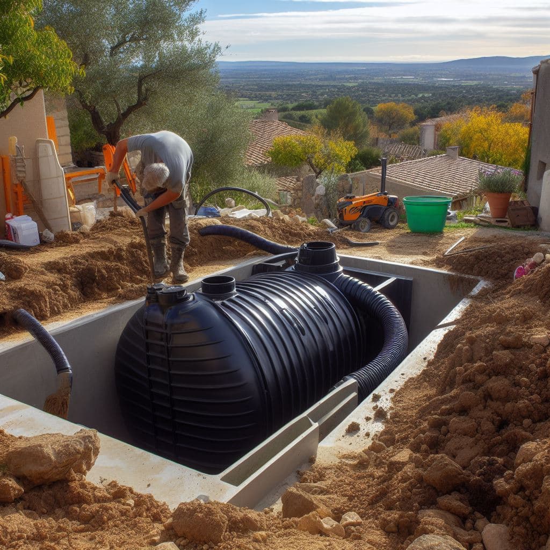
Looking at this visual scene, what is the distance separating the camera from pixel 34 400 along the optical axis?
16.6ft

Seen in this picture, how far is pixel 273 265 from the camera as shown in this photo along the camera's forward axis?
7453mm

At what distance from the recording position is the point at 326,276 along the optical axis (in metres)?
6.45

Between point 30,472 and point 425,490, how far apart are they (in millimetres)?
1707

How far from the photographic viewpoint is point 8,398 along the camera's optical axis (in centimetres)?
365

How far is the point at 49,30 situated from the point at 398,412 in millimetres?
7199

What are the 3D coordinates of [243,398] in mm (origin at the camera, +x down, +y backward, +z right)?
(1002, -4574, -255)

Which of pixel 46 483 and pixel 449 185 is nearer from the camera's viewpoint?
pixel 46 483

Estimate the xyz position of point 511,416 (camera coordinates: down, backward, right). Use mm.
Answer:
(706, -2807, 1177)

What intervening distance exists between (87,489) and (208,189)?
18.6 meters

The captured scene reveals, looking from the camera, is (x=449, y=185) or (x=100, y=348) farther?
(x=449, y=185)

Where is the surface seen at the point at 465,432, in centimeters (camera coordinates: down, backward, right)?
(78, -278, 94)

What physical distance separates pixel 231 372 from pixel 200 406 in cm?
39

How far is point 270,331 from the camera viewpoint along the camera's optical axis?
5039 mm

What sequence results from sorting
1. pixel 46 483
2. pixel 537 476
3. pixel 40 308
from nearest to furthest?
1. pixel 537 476
2. pixel 46 483
3. pixel 40 308

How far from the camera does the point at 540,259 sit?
6.05m

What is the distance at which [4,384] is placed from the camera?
188 inches

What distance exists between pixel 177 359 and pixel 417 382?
1.91m

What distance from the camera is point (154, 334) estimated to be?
469 centimetres

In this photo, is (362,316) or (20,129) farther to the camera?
(20,129)

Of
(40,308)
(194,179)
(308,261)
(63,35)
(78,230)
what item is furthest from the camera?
(194,179)

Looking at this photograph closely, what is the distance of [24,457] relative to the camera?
8.04ft

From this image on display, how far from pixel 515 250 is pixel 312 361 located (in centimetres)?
350
